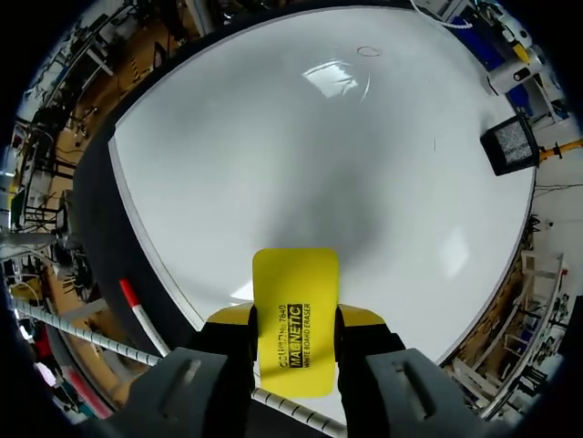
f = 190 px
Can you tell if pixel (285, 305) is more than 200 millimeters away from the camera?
no
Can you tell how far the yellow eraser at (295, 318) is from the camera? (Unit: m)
0.091 meters
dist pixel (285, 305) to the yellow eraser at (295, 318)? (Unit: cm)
0.9 centimeters
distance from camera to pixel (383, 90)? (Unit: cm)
17.6 centimeters
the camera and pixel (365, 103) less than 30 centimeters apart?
yes
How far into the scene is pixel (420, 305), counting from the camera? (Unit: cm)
16.9 centimeters
